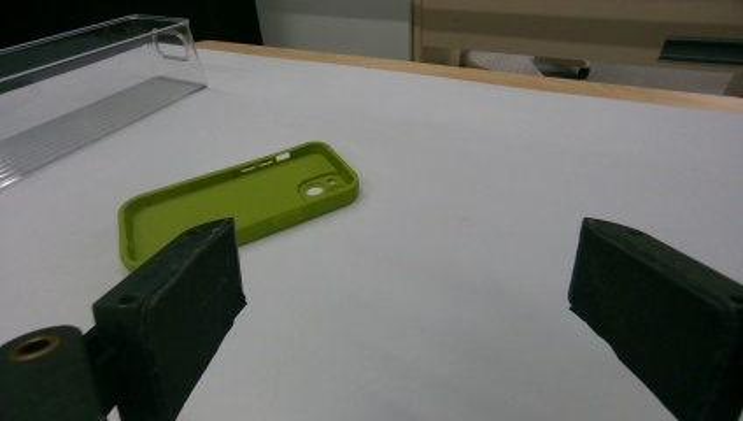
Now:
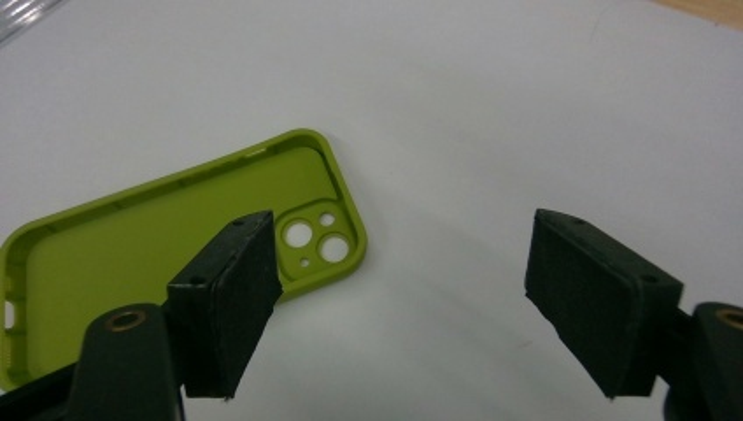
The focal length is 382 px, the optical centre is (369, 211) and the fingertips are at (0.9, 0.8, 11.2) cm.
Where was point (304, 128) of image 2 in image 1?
[314, 141]
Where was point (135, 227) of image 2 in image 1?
[204, 197]
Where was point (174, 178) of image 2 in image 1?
[228, 170]
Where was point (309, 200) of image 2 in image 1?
[320, 174]
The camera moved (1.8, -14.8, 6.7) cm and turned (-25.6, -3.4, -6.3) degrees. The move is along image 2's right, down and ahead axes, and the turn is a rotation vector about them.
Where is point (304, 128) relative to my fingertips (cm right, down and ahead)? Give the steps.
Match in image 1: (314, 141)
Lens distortion: small
With the camera's turn undone = (314, 141) rotated by (25.6, 3.4, 6.3) degrees = (348, -71)
Disparity in y = -71 − 128 = -199 px
Pixels from centre = -71 − 211 = -282 px
Depth = (focal length × move down − pixels from centre × move ahead) / disparity = (382 × (-14.8) − (-282) × 6.7) / (-199) = (-5653.6 − (-1889.4)) / (-199) = -3764.2 / (-199) = 18.9 cm
Right of the camera = (x − centre x) × depth / focal length = (304 − 369) × 18.9 / 382 = -3.2 cm
Down from the camera = (y − centre y) × depth / focal length = (128 − 211) × 18.9 / 382 = -4.1 cm
From the fingertips = (right, down, depth) − fingertips = (-3.2, -4.1, 18.9) − (0.9, 0.8, 11.2) = (-4.1, -4.9, 7.7) cm
Between the fingers? no
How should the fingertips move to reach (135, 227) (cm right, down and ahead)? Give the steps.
Match in image 1: (204, 197)
Lens distortion: small
With the camera's turn undone = (204, 197) rotated by (25.6, 3.4, 6.3) degrees = (223, -7)
Disparity in y = -7 − 227 = -234 px
Pixels from centre = -7 − 211 = -218 px
Depth = (focal length × move down − pixels from centre × move ahead) / disparity = (382 × (-14.8) − (-218) × 6.7) / (-234) = (-5653.6 − (-1460.6)) / (-234) = -4193 / (-234) = 17.9 cm
Right of the camera = (x − centre x) × depth / focal length = (135 − 369) × 17.9 / 382 = -11.0 cm
Down from the camera = (y − centre y) × depth / focal length = (227 − 211) × 17.9 / 382 = 0.7 cm
From the fingertips = (right, down, depth) − fingertips = (-11.0, 0.7, 17.9) − (0.9, 0.8, 11.2) = (-11.9, -0.1, 6.7) cm
Between the fingers? no
